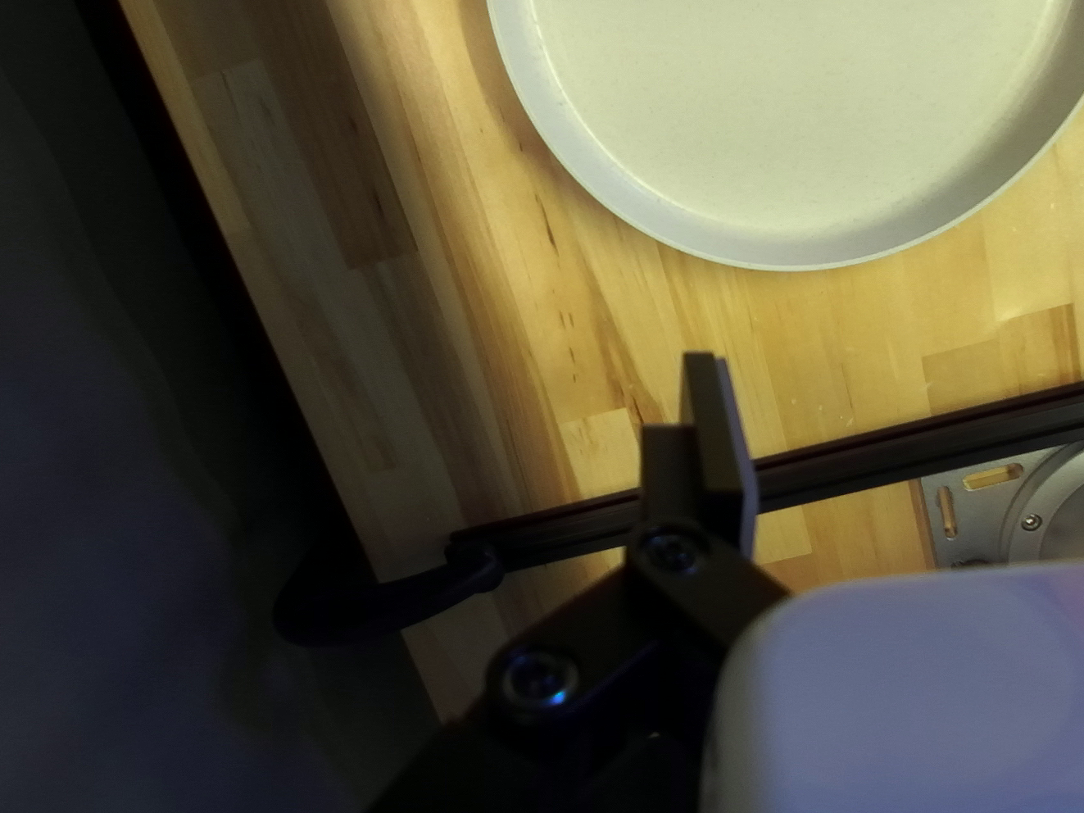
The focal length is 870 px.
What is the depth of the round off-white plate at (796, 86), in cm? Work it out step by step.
Actual size ≈ 22.4 cm
Opposite edges: (520, 98), (1081, 98)
Size in pixels = 1081 − 520 = 561 px
Depth = focal length × actual size / size in pixels = 870 × 22.4 / 561 = 34.7 cm
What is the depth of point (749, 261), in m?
0.372
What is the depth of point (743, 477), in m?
0.111
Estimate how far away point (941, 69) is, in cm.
35.7
